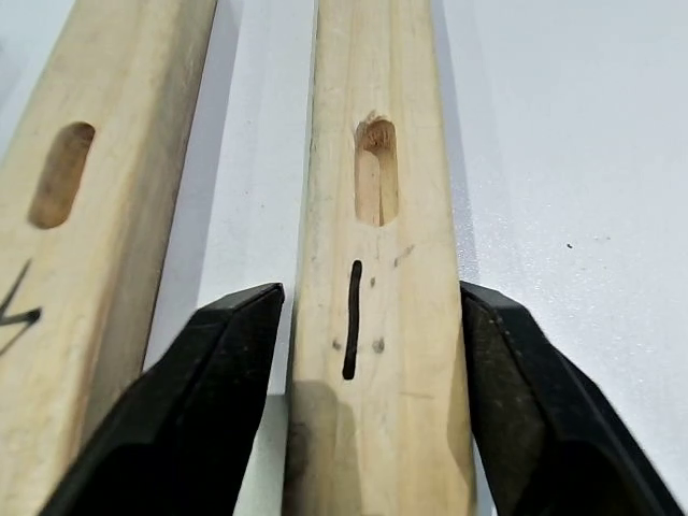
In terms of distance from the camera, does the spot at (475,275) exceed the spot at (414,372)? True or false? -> True.
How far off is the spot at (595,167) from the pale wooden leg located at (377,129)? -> Best guess: 83 mm.
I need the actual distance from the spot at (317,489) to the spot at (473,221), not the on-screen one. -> About 93 mm.
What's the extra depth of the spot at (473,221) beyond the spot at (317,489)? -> Around 46 mm, I think.
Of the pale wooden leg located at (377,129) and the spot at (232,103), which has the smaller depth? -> I'd say the pale wooden leg located at (377,129).
